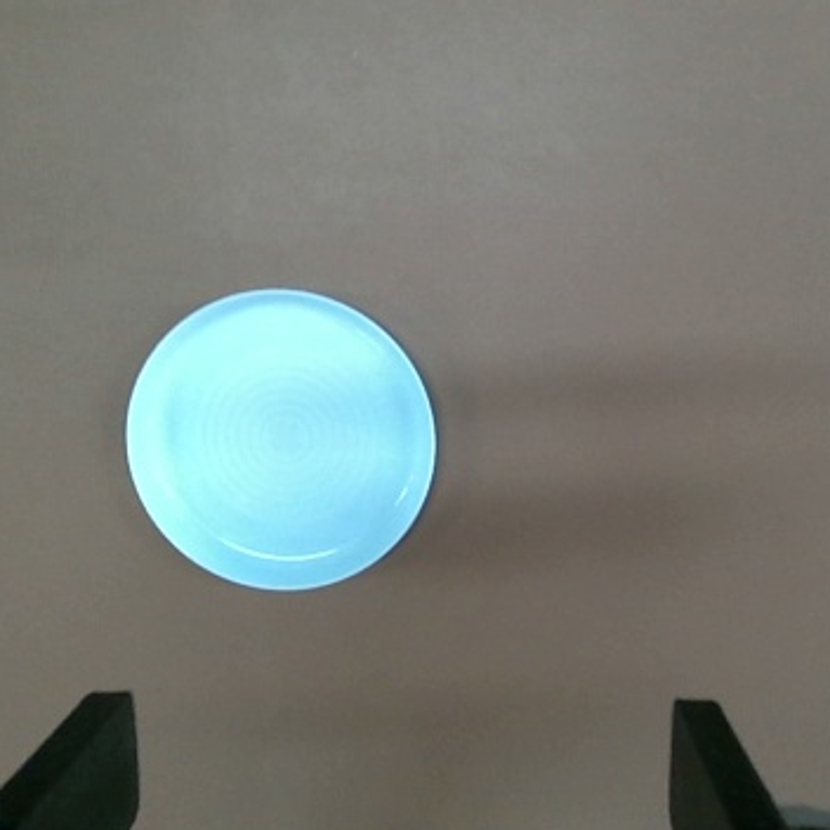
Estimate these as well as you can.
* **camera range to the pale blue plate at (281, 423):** 56 cm.
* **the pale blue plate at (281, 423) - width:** 19 cm.
